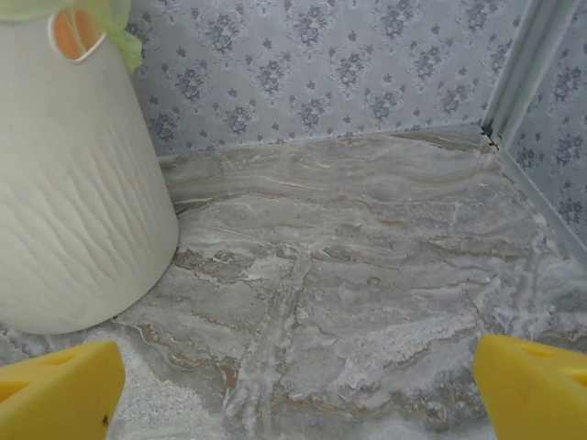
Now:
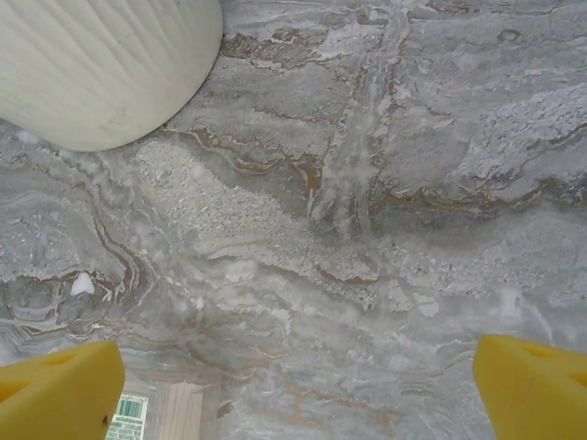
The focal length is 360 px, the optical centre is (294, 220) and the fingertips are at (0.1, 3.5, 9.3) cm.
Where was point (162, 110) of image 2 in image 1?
[116, 307]
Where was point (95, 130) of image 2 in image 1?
[53, 321]
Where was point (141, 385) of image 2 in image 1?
out of view
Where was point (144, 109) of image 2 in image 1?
[101, 308]
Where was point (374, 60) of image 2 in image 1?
[285, 286]
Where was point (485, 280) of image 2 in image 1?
out of view
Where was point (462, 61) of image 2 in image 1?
[344, 295]
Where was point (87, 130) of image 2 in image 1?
[45, 320]
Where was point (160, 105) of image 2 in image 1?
[115, 304]
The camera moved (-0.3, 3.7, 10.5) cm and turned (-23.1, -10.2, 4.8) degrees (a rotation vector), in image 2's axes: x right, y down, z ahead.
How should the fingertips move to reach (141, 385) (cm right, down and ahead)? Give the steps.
Same point in image 1: out of view, so can't triangulate
Estimated depth ≈ 20.5 cm
Right of the camera = (x - centre x) × depth / focal length = (141 - 294) × 20.5 / 360 = -8.7 cm
Down from the camera = (y - centre y) × depth / focal length = (385 - 220) × 20.5 / 360 = 9.4 cm
From the fingertips = (right, down, depth) - fingertips = (-8.7, 9.4, 20.5) - (0.1, 3.5, 9.3) = (-8.8, 5.9, 11.2) cm
Would the fingertips close on that exact spot? no
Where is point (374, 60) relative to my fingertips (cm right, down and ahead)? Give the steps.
Same point in image 1: (285, 286)
Lens distortion: small
Without the rotation = (285, 286) rotated by (23.1, 10.2, -4.8) degrees = (350, 136)
Shift in y = 136 - 60 = 76 px
Pixels from centre = 136 - 220 = -84 px
Depth = (focal length × move down - pixels from centre × move ahead) / shift = (360 × 3.7 - (-84) × 10.5) / 76 = (1332 - (-882)) / 76 = 2214 / 76 = 29.1 cm
Right of the camera = (x - centre x) × depth / focal length = (374 - 294) × 29.1 / 360 = 6.5 cm
Down from the camera = (y - centre y) × depth / focal length = (60 - 220) × 29.1 / 360 = -12.9 cm
From the fingertips = (right, down, depth) - fingertips = (6.5, -12.9, 29.1) - (0.1, 3.5, 9.3) = (6.4, -16.4, 19.8) cm
Would the fingertips close on that exact spot? no
